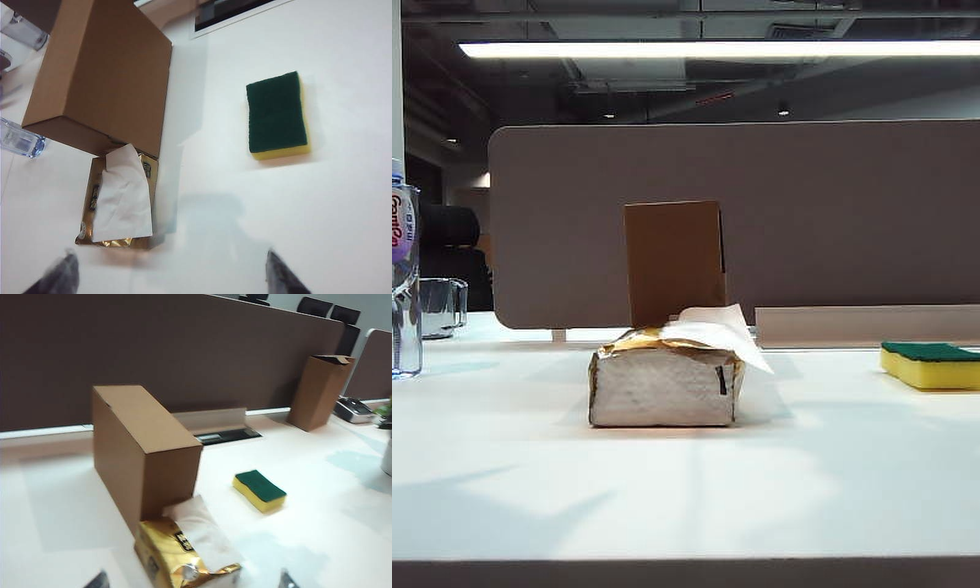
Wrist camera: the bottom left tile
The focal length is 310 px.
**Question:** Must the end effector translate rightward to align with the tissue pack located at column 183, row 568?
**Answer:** No.

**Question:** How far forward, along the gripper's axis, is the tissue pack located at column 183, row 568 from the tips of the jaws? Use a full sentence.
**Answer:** Only counting the approach direction, the tissue pack located at column 183, row 568 is forward of the fingertip plane by 218mm.

